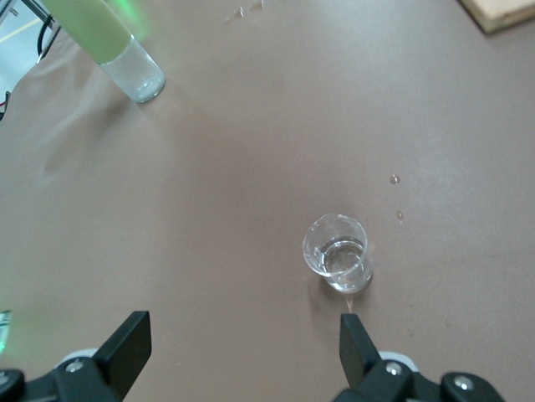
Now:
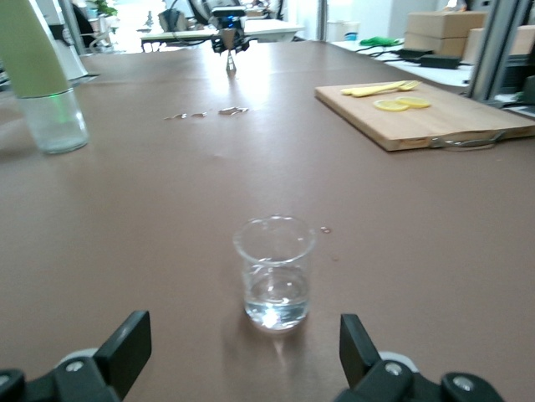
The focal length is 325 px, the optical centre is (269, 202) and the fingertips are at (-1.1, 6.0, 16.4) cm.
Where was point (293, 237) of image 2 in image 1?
[345, 226]
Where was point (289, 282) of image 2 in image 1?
[350, 254]
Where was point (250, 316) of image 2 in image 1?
[326, 280]
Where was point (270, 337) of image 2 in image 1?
[343, 296]
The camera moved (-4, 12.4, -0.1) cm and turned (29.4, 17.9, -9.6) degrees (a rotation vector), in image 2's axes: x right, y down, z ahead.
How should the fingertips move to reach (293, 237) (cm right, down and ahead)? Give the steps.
In image 1: (345, 226)
Lens distortion: small
Corrected for the turn = (345, 226) rotated by (-29.4, -17.9, 9.6) degrees = (223, 422)
Shift in y = 422 - 237 = 185 px
Pixels from centre = 422 - 202 = 220 px
Depth = (focal length * move down - pixels from centre * move ahead) / shift = (325 * 12.4 - 220 * (-0.1)) / 185 = (4030 - (-22)) / 185 = 4052 / 185 = 21.9 cm
Right of the camera = (x - centre x) * depth / focal length = (293 - 269) * 21.9 / 325 = 1.6 cm
Down from the camera = (y - centre y) * depth / focal length = (237 - 202) * 21.9 / 325 = 2.4 cm
Offset = (right, down, depth) - fingertips = (1.6, 2.4, 21.9) - (-1.1, 6.0, 16.4) = (2.7, -3.6, 5.5) cm
Between the fingers? no
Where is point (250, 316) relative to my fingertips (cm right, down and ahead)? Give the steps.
In image 1: (326, 280)
Lens distortion: small
Corrected for the turn = (326, 280) rotated by (-29.4, -17.9, 9.6) degrees = (187, 507)
Shift in y = 507 - 316 = 191 px
Pixels from centre = 507 - 202 = 305 px
Depth = (focal length * move down - pixels from centre * move ahead) / shift = (325 * 12.4 - 305 * (-0.1)) / 191 = (4030 - (-30.5)) / 191 = 4060.5 / 191 = 21.3 cm
Right of the camera = (x - centre x) * depth / focal length = (250 - 269) * 21.3 / 325 = -1.2 cm
Down from the camera = (y - centre y) * depth / focal length = (316 - 202) * 21.3 / 325 = 7.5 cm
Offset = (right, down, depth) - fingertips = (-1.2, 7.5, 21.3) - (-1.1, 6.0, 16.4) = (-0.1, 1.5, 4.9) cm
Between the fingers? no
